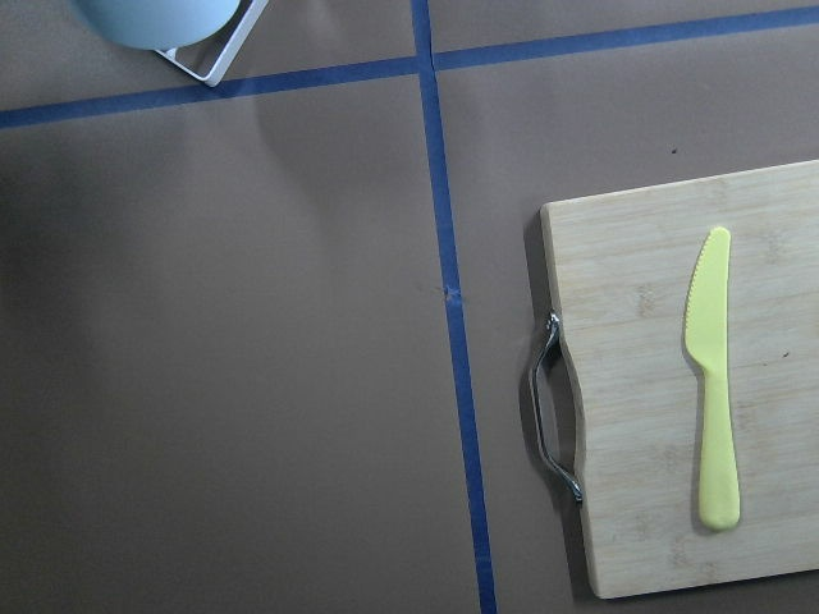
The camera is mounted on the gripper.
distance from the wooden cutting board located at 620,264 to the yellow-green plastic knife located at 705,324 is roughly 6cm
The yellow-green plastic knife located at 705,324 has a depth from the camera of 33cm.
